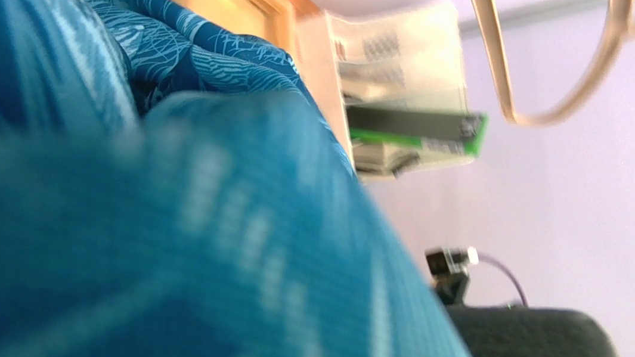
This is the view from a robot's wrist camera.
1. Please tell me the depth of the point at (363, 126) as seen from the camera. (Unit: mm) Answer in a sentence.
The point at (363, 126) is at a depth of 762 mm.
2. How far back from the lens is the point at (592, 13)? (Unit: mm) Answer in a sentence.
From the lens, the point at (592, 13) is about 811 mm away.
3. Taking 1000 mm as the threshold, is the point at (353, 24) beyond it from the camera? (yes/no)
no
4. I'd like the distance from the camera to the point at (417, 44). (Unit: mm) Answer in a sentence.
Measured from the camera, the point at (417, 44) is 863 mm away.
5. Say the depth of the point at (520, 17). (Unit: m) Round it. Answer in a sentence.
The distance between the lens and the point at (520, 17) is 0.86 m.
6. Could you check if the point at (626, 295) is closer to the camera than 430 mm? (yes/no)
no
